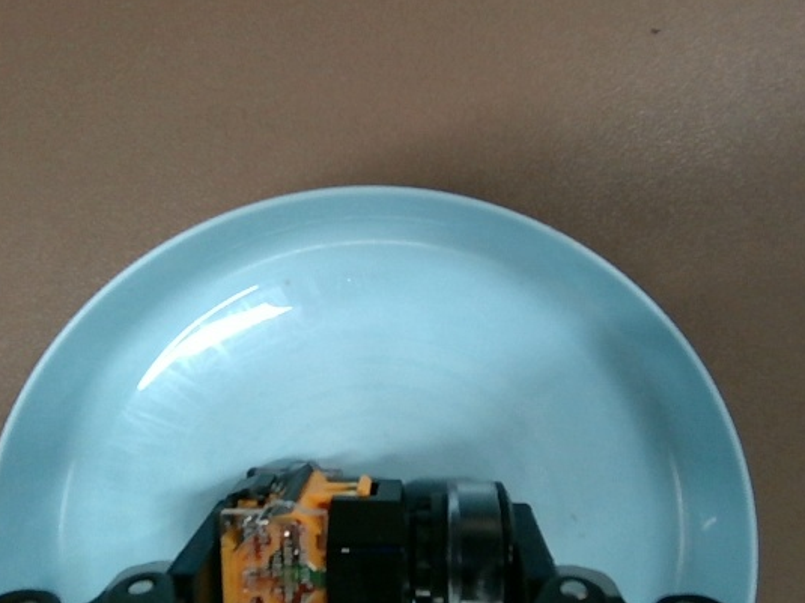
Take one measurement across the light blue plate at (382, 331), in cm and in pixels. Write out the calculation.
True size ≈ 16.2 cm
Edges: (23, 392), (722, 406)
Size in the image = sqrt((722 - 23)^2 + (406 - 392)^2) = 699 px
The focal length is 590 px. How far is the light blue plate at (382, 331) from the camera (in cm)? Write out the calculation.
Depth = focal length * true size / size in the image = 590 * 16.2 / 699 = 13.7 cm
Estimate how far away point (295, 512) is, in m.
0.131
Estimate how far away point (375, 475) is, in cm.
15.0
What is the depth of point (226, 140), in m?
0.147
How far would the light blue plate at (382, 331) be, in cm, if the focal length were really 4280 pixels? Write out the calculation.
Depth = focal length * true size / size in the image = 4280 * 16.2 / 699 = 99.2 cm
